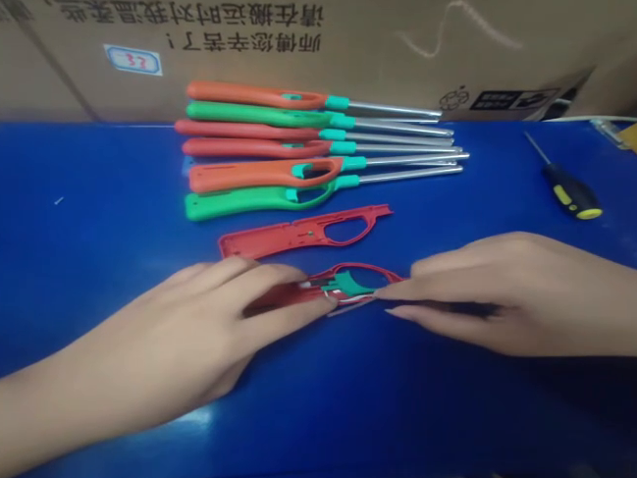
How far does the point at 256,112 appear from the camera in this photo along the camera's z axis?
0.27 m

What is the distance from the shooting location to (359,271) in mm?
245

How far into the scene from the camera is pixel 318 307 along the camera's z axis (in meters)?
0.20

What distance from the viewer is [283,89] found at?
0.31 meters

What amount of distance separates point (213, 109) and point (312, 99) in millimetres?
104

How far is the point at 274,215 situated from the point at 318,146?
9.4cm

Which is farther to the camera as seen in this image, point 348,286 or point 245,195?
point 245,195

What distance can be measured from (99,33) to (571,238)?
1.514ft

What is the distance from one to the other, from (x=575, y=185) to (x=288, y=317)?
0.31 metres

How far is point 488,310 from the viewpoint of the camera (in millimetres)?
184

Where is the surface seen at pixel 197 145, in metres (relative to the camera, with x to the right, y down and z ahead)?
(-0.104, -0.106, 0.260)

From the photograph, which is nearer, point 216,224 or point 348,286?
point 348,286

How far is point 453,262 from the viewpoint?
0.588 ft

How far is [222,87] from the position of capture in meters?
0.27

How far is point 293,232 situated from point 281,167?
0.247 feet

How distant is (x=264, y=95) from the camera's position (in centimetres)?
27.9

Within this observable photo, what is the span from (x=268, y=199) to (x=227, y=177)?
1.62 inches

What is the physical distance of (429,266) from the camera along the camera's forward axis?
18.9 cm

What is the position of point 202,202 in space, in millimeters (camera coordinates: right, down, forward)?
(-97, -40, 254)

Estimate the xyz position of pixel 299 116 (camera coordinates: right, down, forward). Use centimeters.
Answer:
(-1.8, -15.2, 29.1)
